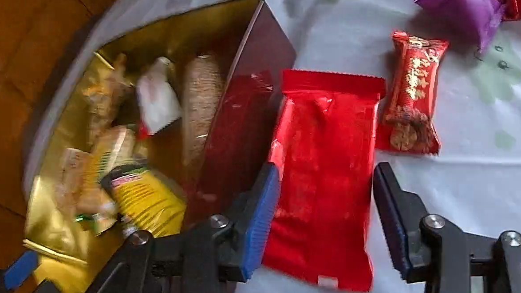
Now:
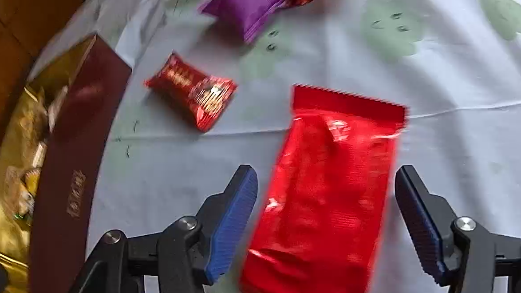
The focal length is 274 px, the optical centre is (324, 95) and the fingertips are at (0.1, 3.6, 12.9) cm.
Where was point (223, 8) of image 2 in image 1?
[449, 5]
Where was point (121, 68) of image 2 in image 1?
[286, 46]
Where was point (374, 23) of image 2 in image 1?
out of view
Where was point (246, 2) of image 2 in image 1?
[477, 5]
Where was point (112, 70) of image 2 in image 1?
[277, 48]
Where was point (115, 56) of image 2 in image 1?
[278, 27]
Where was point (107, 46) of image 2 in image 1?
[270, 12]
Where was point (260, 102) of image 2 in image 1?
[511, 128]
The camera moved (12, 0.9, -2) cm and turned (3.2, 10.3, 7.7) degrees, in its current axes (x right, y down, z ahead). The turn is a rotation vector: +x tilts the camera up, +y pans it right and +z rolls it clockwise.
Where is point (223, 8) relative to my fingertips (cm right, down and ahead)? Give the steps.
Match in image 1: (449, 5)
Lens distortion: too large to triangulate
Depth by eye ≈ 18.9 cm
Right of the camera ≈ -7.6 cm
Down from the camera ≈ -6.6 cm
Offset = (right, down, depth) − fingertips = (-7.6, -6.6, 18.9) − (0.1, 3.6, 12.9) = (-7.7, -10.2, 6.0) cm
Would the fingertips close on that exact spot? no
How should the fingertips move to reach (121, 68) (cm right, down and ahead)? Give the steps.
Match in image 1: (286, 46)
Lens distortion: too large to triangulate
Depth by eye ≈ 19.2 cm
Right of the camera ≈ -17.9 cm
Down from the camera ≈ -2.4 cm
Offset = (right, down, depth) − fingertips = (-17.9, -2.4, 19.2) − (0.1, 3.6, 12.9) = (-18.0, -6.0, 6.3) cm
Would the fingertips close on that exact spot? no
